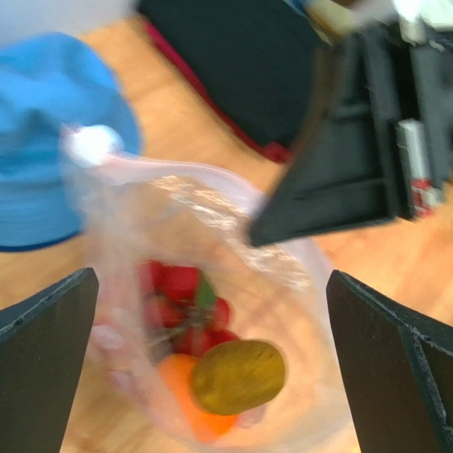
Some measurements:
pixel of the blue bucket hat = (18, 142)
the olive-brown fruit depth along approach from the fingertips = 2 cm
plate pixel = Can't see any plate
